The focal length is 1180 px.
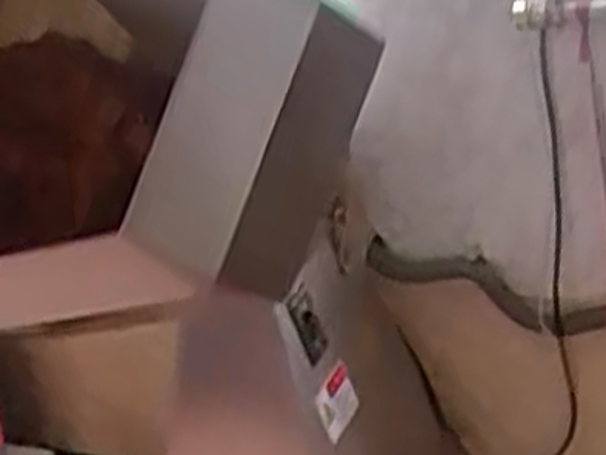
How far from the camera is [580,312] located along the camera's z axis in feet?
5.78

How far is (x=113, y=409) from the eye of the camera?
87.29 inches

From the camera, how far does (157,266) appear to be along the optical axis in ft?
3.48

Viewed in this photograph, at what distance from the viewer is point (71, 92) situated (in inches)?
52.29

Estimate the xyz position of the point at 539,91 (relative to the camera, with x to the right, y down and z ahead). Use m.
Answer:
(0.334, -0.193, 1.657)

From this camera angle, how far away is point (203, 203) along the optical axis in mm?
1034

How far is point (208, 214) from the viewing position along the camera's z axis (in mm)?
1034

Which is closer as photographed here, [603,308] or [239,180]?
[239,180]

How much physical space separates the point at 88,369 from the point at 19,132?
3.254 feet

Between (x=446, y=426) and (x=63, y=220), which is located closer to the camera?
(x=63, y=220)

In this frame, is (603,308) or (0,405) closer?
(603,308)

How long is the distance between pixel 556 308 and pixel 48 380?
1.01 meters

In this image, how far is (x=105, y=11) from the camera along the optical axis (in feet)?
4.65

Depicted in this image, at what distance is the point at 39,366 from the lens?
2.29 metres

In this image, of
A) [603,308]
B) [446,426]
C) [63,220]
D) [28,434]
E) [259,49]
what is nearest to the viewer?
[259,49]

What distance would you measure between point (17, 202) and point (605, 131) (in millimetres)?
847

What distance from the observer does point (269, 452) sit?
1.97 m

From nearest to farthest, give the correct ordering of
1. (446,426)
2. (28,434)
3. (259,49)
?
(259,49), (446,426), (28,434)

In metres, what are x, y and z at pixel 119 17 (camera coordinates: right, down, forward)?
(-0.221, -0.253, 1.408)

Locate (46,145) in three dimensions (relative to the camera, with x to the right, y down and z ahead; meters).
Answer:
(-0.284, -0.091, 1.303)

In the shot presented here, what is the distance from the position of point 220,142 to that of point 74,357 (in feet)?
4.29

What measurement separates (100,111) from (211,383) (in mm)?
829

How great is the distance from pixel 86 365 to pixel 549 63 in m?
1.07
